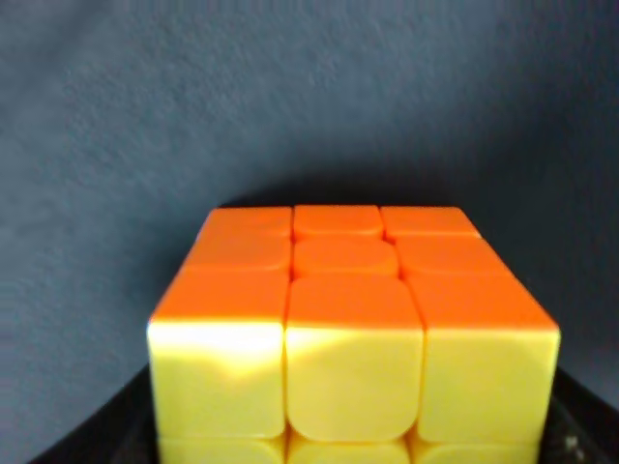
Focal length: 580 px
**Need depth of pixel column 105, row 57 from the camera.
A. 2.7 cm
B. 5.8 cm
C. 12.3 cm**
C.

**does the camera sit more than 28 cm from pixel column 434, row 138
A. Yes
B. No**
B.

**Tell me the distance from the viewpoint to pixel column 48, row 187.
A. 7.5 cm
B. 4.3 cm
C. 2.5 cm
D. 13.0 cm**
D.

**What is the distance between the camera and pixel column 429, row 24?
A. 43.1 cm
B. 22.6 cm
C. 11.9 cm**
C.

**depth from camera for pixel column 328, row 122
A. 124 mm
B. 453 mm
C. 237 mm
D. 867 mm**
A.

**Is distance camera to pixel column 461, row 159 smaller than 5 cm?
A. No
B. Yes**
A.

